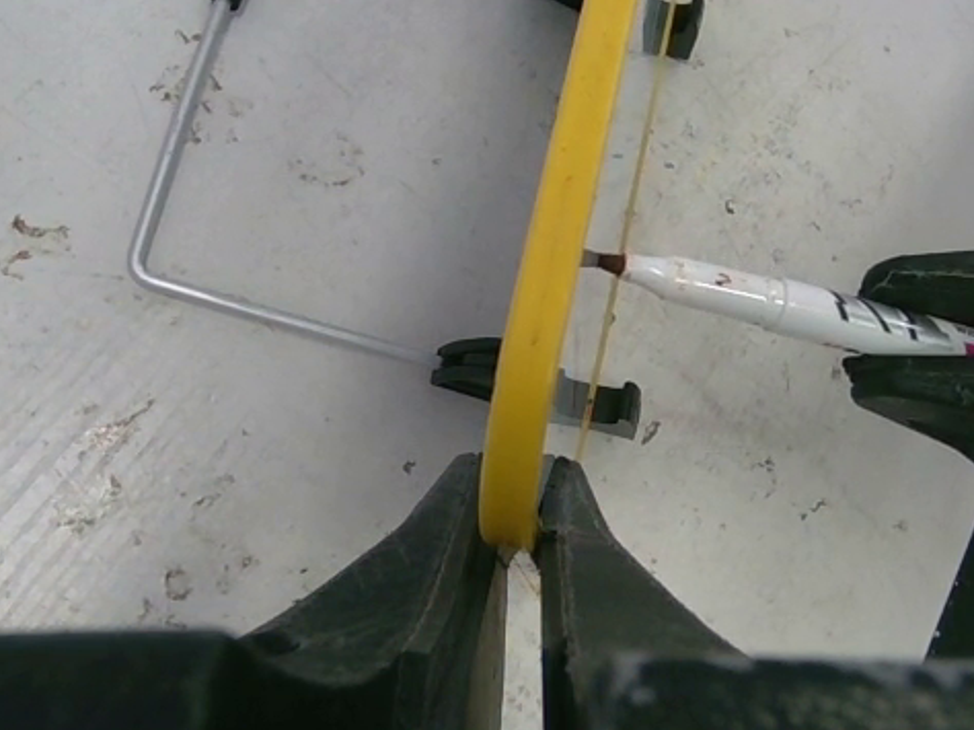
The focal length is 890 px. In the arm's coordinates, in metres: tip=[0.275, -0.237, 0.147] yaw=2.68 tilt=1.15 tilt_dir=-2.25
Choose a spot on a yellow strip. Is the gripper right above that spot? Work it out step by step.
Yellow strip: pixel (545, 284)
Going straight down, the gripper lands at: (338, 517)
Offset right in the image ≈ -0.025 m (as if seen from straight overhead; perspective puts the point's pixel right of the landing spot)
Offset up in the image ≈ 0.011 m
Image right, in the arm's axes = (cos(yaw), sin(yaw)) = (cos(2.68), sin(2.68)) = (-0.895, 0.445)
Image up, in the arm's axes = (-sin(yaw), cos(yaw)) = (-0.445, -0.895)
Move = offset right · image right + offset up · image up = -0.025 · (-0.895, 0.445) + 0.011 · (-0.445, -0.895) = (0.017, -0.021) m
New position = tip + move = (0.275, -0.237) + (0.017, -0.021) = (0.292, -0.258) m
Distance to move = √(0.017² + (-0.021)²) = 0.027 m
Lined up (within 0.02 m)? 0.027 ≥ 0.02, so no
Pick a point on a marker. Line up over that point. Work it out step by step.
Marker: pixel (806, 313)
Going straight down, the gripper lands at: (338, 517)
Offset right in the image ≈ 0.043 m
Offset up in the image ≈ 0.028 m
Image right, in the arm's axes = (cos(yaw), sin(yaw)) = (cos(2.68), sin(2.68)) = (-0.895, 0.445)
Image up, in the arm's axes = (-sin(yaw), cos(yaw)) = (-0.445, -0.895)
Move = offset right · image right + offset up · image up = 0.043 · (-0.895, 0.445) + 0.028 · (-0.445, -0.895) = (-0.051, -0.006) m
New position = tip + move = (0.275, -0.237) + (-0.051, -0.006) = (0.224, -0.243) m
Distance to move = √((-0.051)² + (-0.006)²) = 0.051 m
Lined up before the move (within 0.02 m)? 0.051 ≥ 0.02, so no
